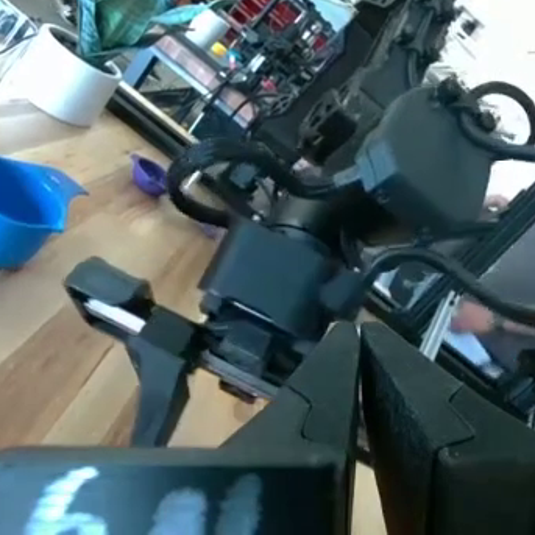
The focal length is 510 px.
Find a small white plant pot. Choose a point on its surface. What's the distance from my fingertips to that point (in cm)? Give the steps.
Where the fingertips would meet: at (363, 346), depth ≈ 11.0 cm
Small white plant pot: at (69, 89), depth ≈ 57.0 cm
Ahead = object depth - fingertip depth = 57.0 - 11.0 = 46.0 cm
Right of the fingertips ≈ -29.2 cm
Down from the fingertips ≈ -21.1 cm
Distance = sqrt(ahead^2 + right^2 + down^2) = sqrt(46.0^2 + (-29.2)^2 + (-21.1)^2) = 58.4 cm
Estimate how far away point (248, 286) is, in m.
0.211
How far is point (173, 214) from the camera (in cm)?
59.9
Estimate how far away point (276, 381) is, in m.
0.233
